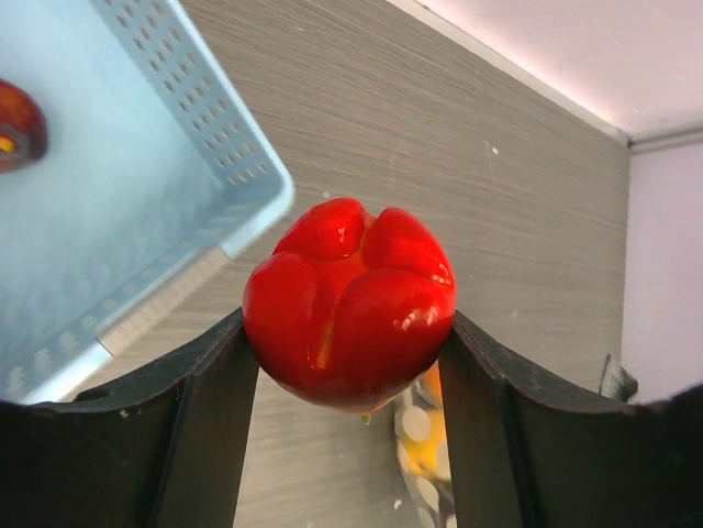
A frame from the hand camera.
> I'm wondering how far the dark red fruit at 18,122 is from the glossy red toy pepper at 349,303. No need to be exact. Answer in a sentence.
The real-world distance between the glossy red toy pepper at 349,303 and the dark red fruit at 18,122 is approximately 23 centimeters.
> Which is the closer of the two, the point at 462,205 or the dark red fruit at 18,122? Answer in a sentence.
Out of the point at 462,205 and the dark red fruit at 18,122, closest to the camera is the dark red fruit at 18,122.
> Now find how far the point at 462,205 is from the blue basket at 166,198. No need to be exact. Answer in a sentence.
The distance separating the blue basket at 166,198 and the point at 462,205 is roughly 32 centimeters.
> Let me check the distance from the point at 505,298 to the point at 174,91. No need to be exact. Answer in a sentence.
The 3D distance between the point at 505,298 and the point at 174,91 comes to 44 centimeters.
> Estimate depth: the blue basket at 166,198. No need to be exact. Answer in a sentence.
Measured from the camera, the blue basket at 166,198 is 31 centimeters away.
> How far does the glossy red toy pepper at 349,303 lie from the point of view of this shot? No need to be exact. Answer in a sentence.
The estimated depth of the glossy red toy pepper at 349,303 from the camera is 11 centimeters.
> Compute the depth of the point at 174,91 in camera coordinates. No need to be exact. Answer in a sentence.
The point at 174,91 has a depth from the camera of 29 centimeters.
